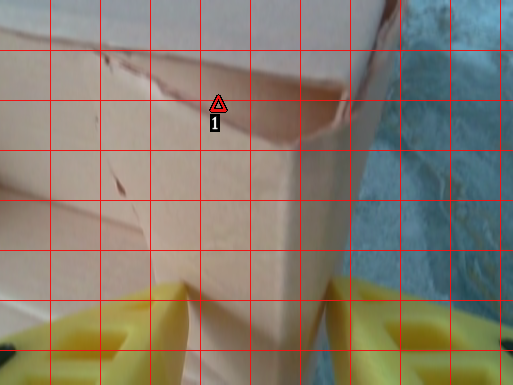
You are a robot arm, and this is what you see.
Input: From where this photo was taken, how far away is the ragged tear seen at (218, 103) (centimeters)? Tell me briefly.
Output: The ragged tear seen at (218, 103) sits about 6.4 cm away.
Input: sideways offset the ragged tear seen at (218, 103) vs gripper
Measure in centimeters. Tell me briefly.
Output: Roughly 0.6 cm to the left for the ragged tear seen at (218, 103).
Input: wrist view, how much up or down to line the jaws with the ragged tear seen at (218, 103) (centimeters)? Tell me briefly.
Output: 5.0 cm up in the tool frame.
